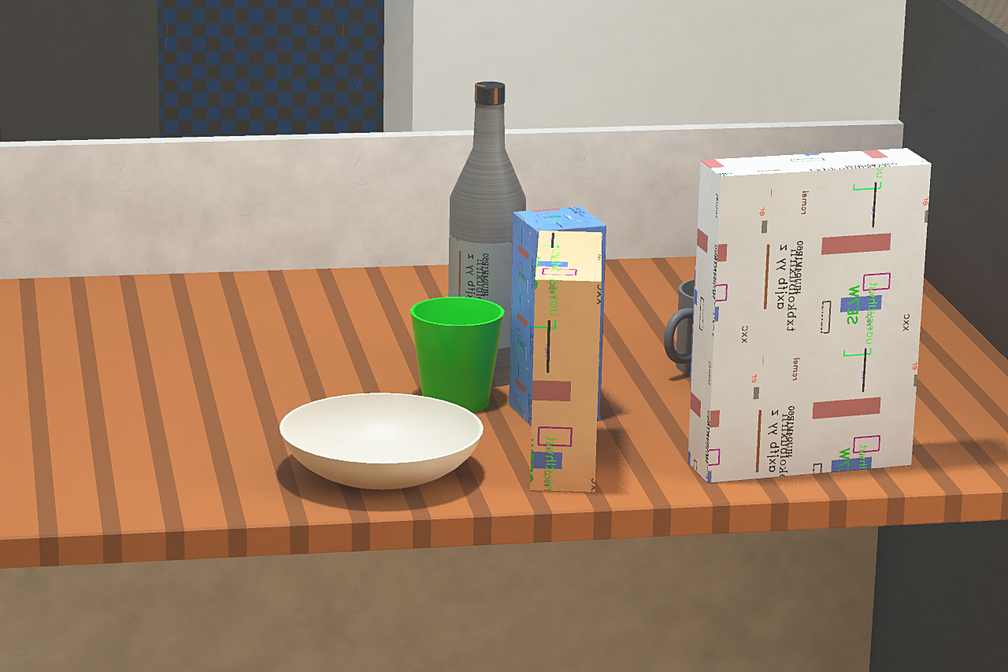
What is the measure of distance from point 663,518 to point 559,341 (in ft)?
0.613

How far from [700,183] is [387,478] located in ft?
1.279

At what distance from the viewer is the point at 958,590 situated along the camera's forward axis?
333.7 cm

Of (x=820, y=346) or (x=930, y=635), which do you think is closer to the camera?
(x=820, y=346)

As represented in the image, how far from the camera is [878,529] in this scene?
3630mm

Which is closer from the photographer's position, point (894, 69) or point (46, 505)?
point (46, 505)

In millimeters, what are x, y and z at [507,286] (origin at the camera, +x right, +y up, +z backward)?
(4, 50, -3012)

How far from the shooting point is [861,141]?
3471 mm

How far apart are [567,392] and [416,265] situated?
0.715 m

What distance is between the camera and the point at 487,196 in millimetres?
2981

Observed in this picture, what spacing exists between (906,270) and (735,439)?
8.68 inches

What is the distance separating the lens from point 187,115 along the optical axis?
20.442ft

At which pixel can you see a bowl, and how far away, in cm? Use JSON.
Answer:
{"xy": [381, 438], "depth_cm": 286.3}

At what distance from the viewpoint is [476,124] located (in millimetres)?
2985

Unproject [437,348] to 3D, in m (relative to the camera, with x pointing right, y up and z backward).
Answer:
(-0.064, -0.012, -2.935)

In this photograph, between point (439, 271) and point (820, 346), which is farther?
point (439, 271)

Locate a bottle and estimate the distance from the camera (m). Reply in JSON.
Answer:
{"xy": [486, 218], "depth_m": 2.983}

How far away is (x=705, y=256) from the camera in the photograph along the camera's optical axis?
2758 millimetres

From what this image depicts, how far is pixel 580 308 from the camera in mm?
2715
